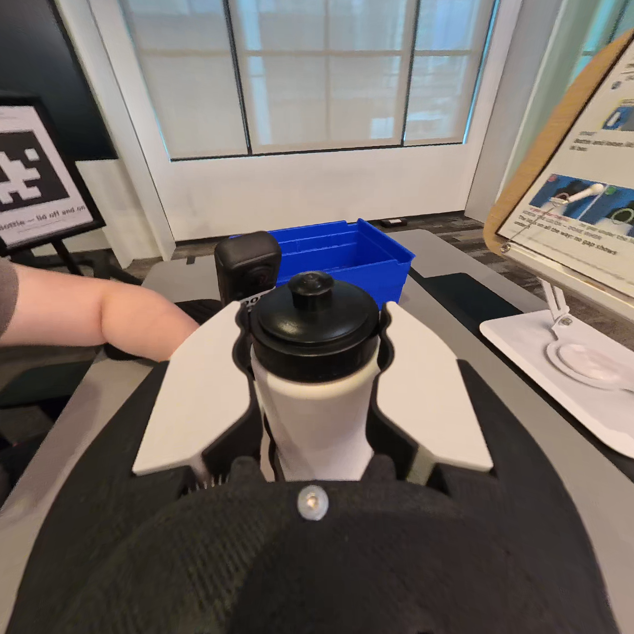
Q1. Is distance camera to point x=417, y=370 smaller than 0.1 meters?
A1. yep

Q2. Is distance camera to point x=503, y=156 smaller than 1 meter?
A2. nope

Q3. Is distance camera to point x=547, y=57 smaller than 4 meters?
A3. yep

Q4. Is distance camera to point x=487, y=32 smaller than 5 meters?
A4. yep

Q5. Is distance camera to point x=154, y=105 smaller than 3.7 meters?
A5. yep

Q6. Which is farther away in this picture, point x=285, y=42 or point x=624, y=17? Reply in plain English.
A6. The more distant is point x=624, y=17.

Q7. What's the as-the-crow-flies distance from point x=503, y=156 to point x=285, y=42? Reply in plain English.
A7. Somewhere around 2.27 meters.

